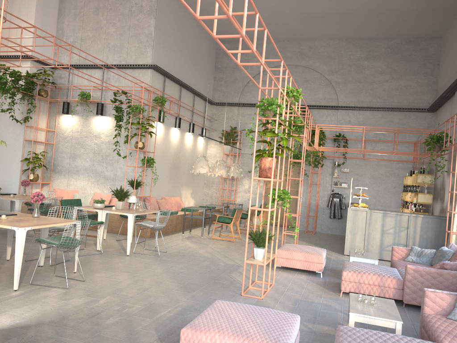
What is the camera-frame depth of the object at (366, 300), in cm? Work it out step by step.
Opposite edges: (357, 299), (376, 301)
Real span parallel to the image plane ≈ 21.2 cm
Span in the image = sqrt((376 - 357)^2 + (301 - 299)^2) = 19 px
Focal length ≈ 400 px
Depth = focal length * real span / span in the image = 400 * 21.2 / 19 = 446.3 cm
